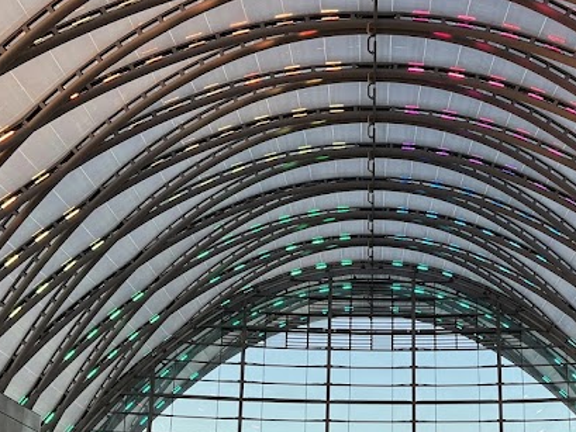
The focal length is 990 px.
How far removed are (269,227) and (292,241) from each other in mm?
2796

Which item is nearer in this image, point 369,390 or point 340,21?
point 340,21

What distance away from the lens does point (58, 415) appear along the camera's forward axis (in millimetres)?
39389

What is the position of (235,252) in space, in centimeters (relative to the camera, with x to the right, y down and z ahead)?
(-219, 160, 4293)

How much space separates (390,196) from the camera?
41972 mm

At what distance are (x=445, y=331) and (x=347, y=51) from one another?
20831mm

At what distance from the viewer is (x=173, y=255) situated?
40045 millimetres

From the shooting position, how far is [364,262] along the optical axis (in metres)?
48.0

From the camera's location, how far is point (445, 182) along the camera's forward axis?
3911cm

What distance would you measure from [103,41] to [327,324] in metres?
25.9

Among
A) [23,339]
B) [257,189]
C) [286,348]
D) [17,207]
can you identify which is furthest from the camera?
[286,348]

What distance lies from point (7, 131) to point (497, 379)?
2820cm

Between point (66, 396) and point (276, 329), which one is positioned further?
point (276, 329)

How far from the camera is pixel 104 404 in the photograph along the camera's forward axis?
44399 mm

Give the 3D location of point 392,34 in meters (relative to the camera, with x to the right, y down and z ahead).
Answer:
(2.88, -4.96, 27.39)

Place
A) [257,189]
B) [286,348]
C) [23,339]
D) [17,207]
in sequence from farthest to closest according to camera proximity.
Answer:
[286,348]
[257,189]
[23,339]
[17,207]

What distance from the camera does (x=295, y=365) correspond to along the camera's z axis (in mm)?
45994

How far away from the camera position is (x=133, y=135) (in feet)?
88.5

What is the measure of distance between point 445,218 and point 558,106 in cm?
1574

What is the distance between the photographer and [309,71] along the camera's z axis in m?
29.3

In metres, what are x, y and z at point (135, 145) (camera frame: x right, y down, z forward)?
(-4.38, -2.02, 29.68)

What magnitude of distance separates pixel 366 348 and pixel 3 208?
24.2 metres
